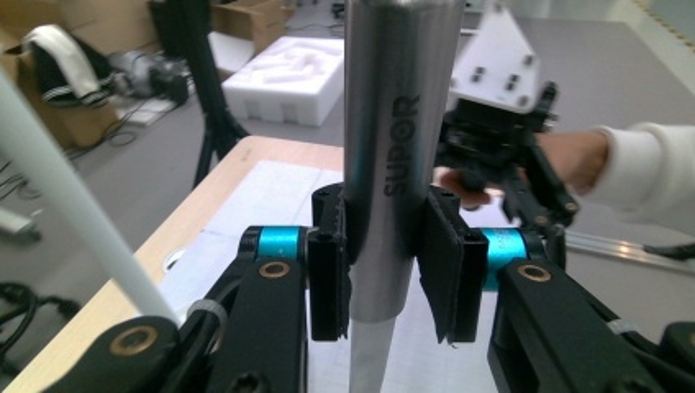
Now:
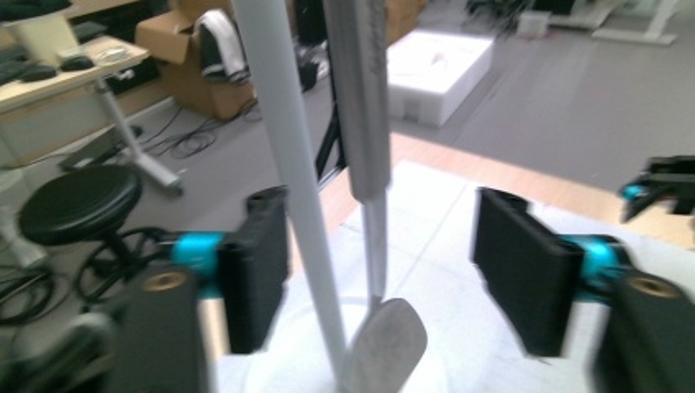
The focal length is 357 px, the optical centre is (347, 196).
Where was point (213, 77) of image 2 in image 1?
[60, 101]
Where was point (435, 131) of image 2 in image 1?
[315, 131]
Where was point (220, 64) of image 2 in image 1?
[66, 86]
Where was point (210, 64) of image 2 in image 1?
[53, 87]
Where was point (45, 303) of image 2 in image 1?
out of view
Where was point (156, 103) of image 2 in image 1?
out of view
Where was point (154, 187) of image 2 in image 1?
[0, 237]
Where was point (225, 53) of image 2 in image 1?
[70, 73]
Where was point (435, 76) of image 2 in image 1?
[307, 79]
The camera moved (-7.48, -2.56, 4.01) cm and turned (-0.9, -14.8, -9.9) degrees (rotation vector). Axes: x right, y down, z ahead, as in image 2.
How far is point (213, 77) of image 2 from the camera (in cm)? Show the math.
In image 1: (60, 101)
Lens distortion: small
Without the rotation = (60, 101) rotated by (0.9, 14.8, 9.9) degrees = (204, 75)
Parallax in x = 204 - 213 = -9 px, too small to triangulate
Depth ≈ 191.7 cm
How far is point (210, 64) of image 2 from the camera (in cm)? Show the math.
In image 1: (53, 87)
Lens distortion: small
Without the rotation = (53, 87) rotated by (0.9, 14.8, 9.9) degrees = (201, 62)
Parallax in x = 201 - 210 = -9 px, too small to triangulate
Depth ≈ 187.2 cm
